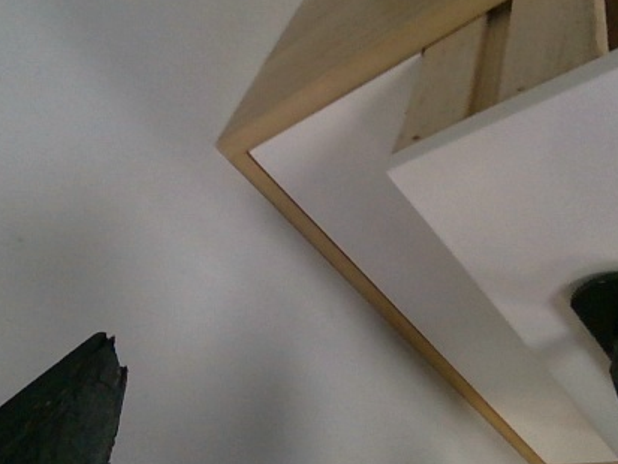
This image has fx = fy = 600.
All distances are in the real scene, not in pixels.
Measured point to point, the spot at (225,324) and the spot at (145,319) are 4.0 cm apart.
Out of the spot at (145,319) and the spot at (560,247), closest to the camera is the spot at (560,247).
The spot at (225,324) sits 26.3 cm from the camera.
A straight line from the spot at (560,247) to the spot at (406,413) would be 19.3 cm long.
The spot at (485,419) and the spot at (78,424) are 37.2 cm apart.
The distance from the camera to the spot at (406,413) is 34.0 cm.
